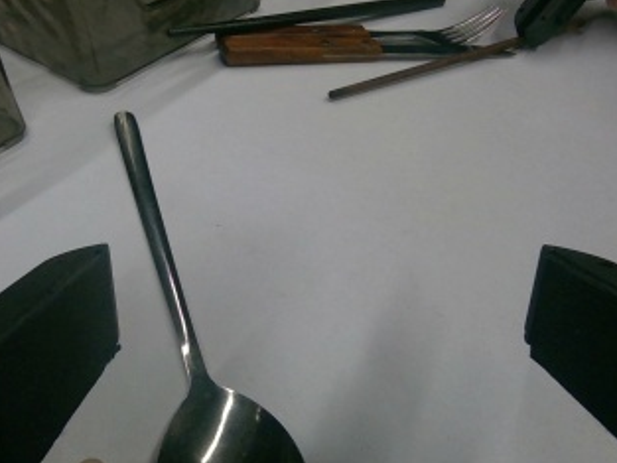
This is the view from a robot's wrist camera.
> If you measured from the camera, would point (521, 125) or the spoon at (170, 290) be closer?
spoon at (170, 290)
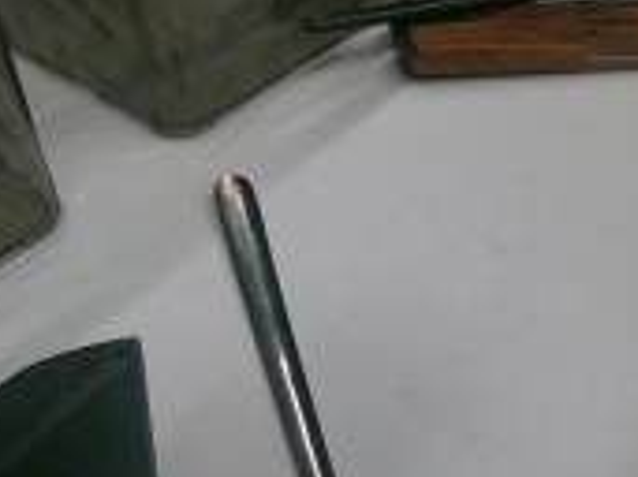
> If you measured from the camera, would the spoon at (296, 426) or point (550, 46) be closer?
spoon at (296, 426)
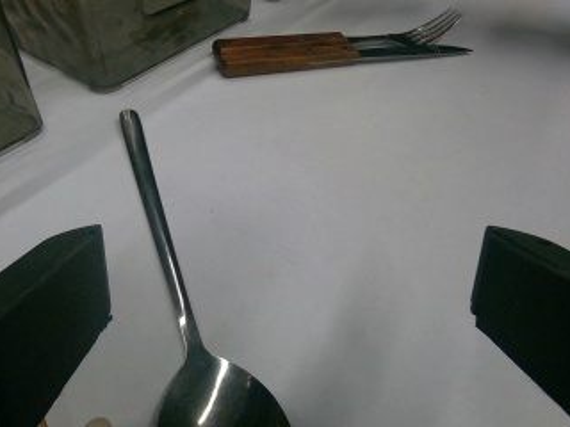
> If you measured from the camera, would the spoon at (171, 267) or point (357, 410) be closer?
point (357, 410)
